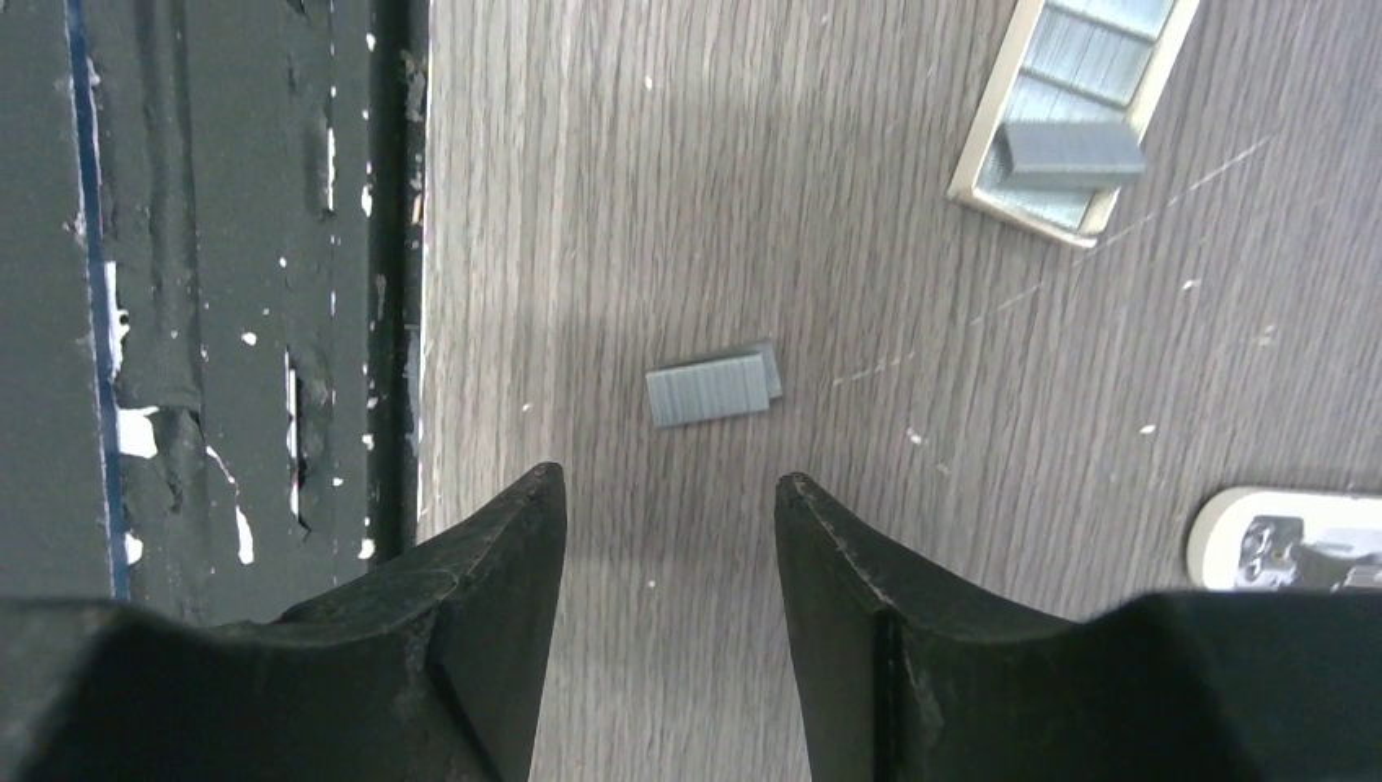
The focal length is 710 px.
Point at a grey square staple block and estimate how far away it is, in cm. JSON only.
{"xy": [1063, 155], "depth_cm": 13.8}
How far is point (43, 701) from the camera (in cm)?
3.1
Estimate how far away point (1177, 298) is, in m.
0.160
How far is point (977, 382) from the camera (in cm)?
16.4
